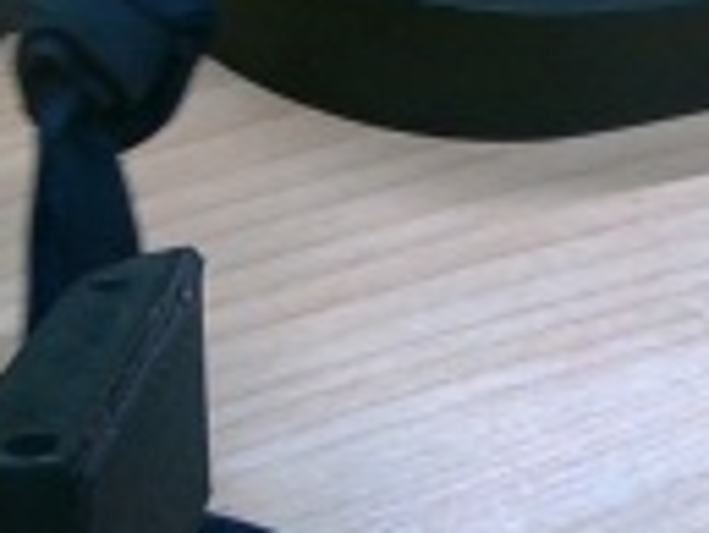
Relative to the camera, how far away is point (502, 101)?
210mm

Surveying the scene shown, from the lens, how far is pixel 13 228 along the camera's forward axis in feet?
0.65

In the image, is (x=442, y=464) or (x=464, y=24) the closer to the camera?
(x=442, y=464)

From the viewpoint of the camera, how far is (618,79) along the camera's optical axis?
0.21 metres

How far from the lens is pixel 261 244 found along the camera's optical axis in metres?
0.20

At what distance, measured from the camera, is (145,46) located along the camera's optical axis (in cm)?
12.3

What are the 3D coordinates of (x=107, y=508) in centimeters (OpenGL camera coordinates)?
(-1.5, -1.5, -7.3)

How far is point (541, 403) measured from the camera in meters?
0.18

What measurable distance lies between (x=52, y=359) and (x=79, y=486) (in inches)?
0.59

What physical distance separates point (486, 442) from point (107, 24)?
3.43 inches

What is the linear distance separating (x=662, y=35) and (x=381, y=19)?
0.05 metres

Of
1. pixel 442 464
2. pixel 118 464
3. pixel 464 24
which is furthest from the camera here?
pixel 464 24

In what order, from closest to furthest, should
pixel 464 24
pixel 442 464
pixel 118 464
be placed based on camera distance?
pixel 118 464 → pixel 442 464 → pixel 464 24

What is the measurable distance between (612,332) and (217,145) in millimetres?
77

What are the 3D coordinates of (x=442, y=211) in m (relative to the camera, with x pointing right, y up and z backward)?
(0.015, 0.009, -0.206)

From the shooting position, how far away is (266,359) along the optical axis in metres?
0.18

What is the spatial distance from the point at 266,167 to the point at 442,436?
0.200 ft

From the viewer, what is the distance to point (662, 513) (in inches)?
6.74

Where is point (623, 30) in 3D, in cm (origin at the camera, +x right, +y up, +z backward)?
(4.6, 4.0, -20.1)

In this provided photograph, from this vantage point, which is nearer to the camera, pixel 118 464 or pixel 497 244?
pixel 118 464

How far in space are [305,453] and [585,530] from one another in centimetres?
4.2

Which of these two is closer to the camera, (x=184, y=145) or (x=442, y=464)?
(x=442, y=464)

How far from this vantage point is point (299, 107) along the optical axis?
22.1cm
